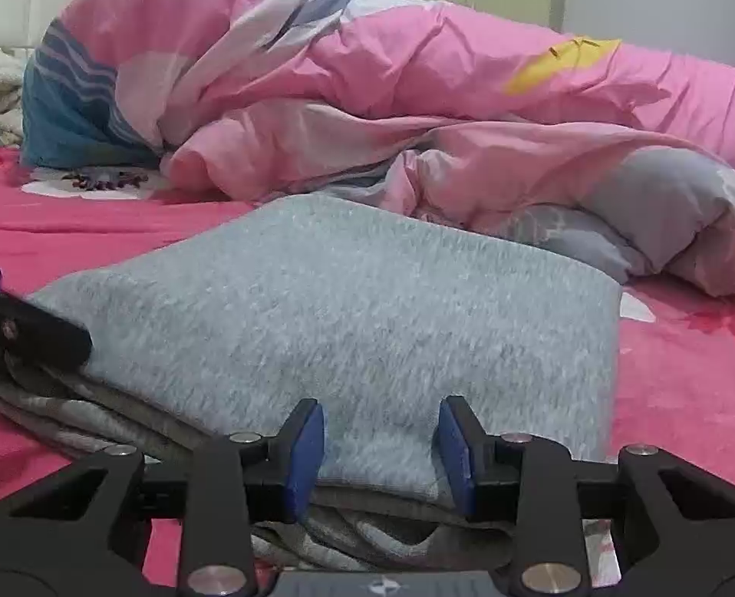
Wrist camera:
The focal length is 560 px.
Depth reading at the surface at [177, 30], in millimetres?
601
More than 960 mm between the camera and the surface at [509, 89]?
No.
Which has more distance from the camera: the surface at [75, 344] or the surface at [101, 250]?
surface at [101, 250]
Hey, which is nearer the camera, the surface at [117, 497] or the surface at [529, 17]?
surface at [117, 497]
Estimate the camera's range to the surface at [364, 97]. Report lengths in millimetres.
627
